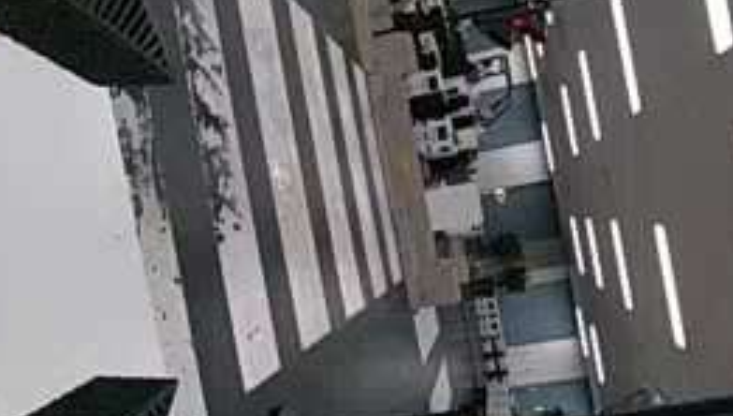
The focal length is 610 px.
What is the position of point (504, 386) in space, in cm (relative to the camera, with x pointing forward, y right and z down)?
(1388.4, 319.0, 414.0)

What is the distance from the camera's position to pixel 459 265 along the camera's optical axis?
8531 millimetres

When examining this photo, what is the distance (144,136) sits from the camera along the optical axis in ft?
6.962

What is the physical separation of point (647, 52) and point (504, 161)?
9107 mm

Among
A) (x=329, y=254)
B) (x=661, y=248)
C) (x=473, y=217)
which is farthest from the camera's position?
(x=473, y=217)

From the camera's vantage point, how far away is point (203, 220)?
7.904 ft

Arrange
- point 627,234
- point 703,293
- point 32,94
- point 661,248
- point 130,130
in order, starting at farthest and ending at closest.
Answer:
point 627,234
point 661,248
point 703,293
point 130,130
point 32,94

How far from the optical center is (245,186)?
288.5cm

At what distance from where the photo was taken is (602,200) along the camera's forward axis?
8.832 m

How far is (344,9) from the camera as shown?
20.071ft

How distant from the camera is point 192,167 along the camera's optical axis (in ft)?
7.903

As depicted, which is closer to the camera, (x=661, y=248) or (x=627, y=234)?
(x=661, y=248)

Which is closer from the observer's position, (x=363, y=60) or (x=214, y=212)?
(x=214, y=212)

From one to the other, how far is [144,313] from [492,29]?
6.320 metres

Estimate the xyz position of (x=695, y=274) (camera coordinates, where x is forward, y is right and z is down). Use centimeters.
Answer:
(518.6, 286.9, 57.7)

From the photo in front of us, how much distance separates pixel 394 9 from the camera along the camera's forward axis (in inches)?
276.20

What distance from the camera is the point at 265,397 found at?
2642 mm

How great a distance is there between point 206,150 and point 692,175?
3995mm

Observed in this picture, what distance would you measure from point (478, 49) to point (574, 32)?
152.37 inches

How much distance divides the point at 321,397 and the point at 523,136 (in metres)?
12.169

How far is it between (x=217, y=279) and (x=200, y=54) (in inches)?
39.07

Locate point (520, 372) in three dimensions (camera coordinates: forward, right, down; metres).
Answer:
(14.016, 3.615, 3.851)
